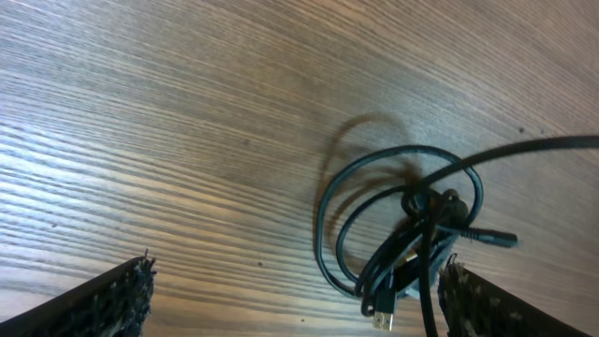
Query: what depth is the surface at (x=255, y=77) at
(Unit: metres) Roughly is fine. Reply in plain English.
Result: 0.19 metres or so.
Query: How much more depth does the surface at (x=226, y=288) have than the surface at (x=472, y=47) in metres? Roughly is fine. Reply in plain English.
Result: Around 0.04 metres deeper.
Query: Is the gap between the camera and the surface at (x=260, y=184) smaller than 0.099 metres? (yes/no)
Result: No
